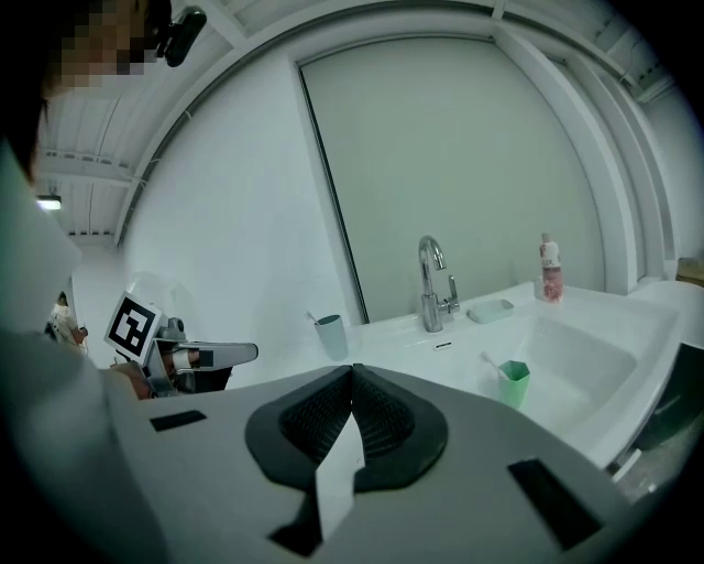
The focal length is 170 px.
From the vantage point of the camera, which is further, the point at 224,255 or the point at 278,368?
the point at 224,255

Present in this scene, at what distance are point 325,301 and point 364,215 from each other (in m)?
0.38

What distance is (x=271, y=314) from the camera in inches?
23.81

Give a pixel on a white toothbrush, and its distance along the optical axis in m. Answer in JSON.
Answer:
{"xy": [490, 360], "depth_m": 0.335}

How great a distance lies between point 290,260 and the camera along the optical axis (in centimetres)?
56.5

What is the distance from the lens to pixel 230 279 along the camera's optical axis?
633mm

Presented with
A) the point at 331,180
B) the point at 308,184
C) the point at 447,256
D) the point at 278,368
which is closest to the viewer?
the point at 278,368

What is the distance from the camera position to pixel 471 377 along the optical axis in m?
0.35

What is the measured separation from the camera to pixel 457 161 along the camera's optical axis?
0.54 metres

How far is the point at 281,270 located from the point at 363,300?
0.34m

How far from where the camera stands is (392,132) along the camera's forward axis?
579mm

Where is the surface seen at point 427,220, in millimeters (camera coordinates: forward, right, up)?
(596, 292, 240)

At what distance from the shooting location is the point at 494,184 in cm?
51.3

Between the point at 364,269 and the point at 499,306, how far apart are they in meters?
0.49

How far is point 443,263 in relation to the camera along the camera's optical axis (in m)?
0.29

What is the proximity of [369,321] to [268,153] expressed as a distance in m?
0.82

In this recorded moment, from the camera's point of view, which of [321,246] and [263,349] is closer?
[321,246]

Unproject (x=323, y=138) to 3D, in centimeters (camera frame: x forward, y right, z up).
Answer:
(64.4, -13.7, 69.0)
